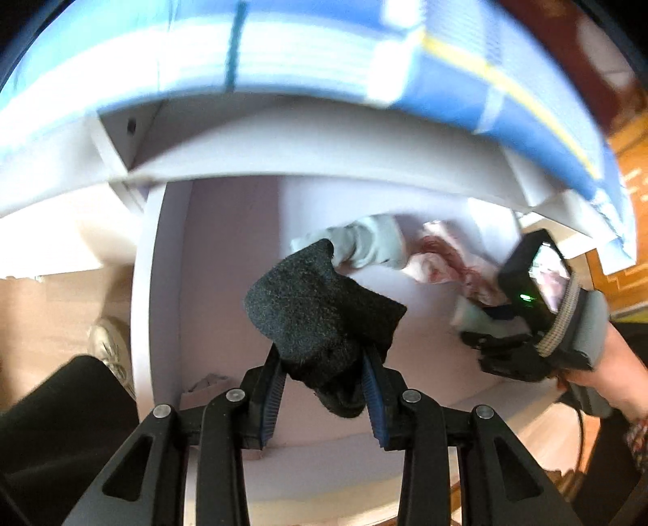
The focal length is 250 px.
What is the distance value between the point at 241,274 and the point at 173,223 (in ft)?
0.280

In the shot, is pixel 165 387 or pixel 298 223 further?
pixel 298 223

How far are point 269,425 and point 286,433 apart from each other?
0.167m

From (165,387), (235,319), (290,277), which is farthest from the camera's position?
(235,319)

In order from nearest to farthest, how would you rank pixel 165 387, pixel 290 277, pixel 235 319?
1. pixel 290 277
2. pixel 165 387
3. pixel 235 319

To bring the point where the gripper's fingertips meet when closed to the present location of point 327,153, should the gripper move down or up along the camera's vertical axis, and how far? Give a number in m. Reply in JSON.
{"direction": "up", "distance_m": 0.135}

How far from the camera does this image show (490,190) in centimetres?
21.8

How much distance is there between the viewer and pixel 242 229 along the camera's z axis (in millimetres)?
250

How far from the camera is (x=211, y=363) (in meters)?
0.211

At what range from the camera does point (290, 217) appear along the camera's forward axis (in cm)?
26.4

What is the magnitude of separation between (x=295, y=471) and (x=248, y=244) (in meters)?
0.220

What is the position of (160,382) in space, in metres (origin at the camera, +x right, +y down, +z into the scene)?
(-0.125, 0.079, 0.152)

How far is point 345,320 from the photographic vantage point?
4.18 inches

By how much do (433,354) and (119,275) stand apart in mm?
504

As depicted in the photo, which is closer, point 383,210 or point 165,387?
point 165,387

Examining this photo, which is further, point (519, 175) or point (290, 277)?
point (519, 175)

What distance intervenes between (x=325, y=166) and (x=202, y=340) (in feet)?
0.628

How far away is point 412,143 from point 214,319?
10.14 inches

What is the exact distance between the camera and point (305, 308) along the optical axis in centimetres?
10.5

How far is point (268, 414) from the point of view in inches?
2.94

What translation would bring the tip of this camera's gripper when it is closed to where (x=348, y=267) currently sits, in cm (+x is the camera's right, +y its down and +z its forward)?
(2.8, -4.9, 13.2)

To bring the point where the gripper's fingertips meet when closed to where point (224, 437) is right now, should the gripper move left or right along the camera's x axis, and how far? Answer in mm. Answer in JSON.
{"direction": "left", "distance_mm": 26}

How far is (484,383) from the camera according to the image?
0.264 metres

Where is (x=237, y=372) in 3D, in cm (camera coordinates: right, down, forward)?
(-7.9, 8.6, 21.4)

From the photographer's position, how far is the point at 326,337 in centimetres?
10.2

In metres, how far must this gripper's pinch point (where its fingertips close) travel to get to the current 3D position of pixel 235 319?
0.127

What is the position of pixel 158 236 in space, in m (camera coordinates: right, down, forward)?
(-0.130, -0.036, 0.166)
